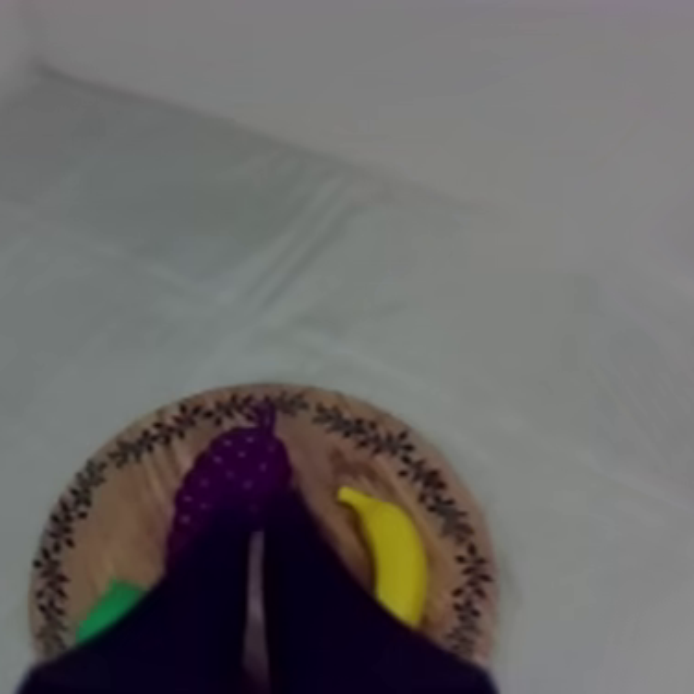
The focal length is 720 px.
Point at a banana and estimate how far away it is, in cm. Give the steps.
Location: (395, 543)
Endpoints: (373, 558), (420, 541)
Size in pixels = sqrt((420 - 373)**2 + (558 - 541)**2) = 50 px
True size ~ 3.2 cm
Depth = focal length * true size / size in pixels = 720 * 3.2 / 50 = 46.1 cm
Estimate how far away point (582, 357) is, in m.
0.563
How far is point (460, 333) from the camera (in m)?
0.584
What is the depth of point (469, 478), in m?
0.504
